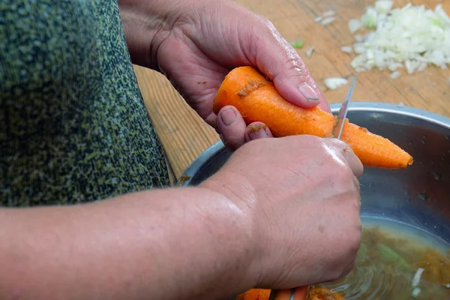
[INFO] object length the orange carrot at (301, 120): 144 mm
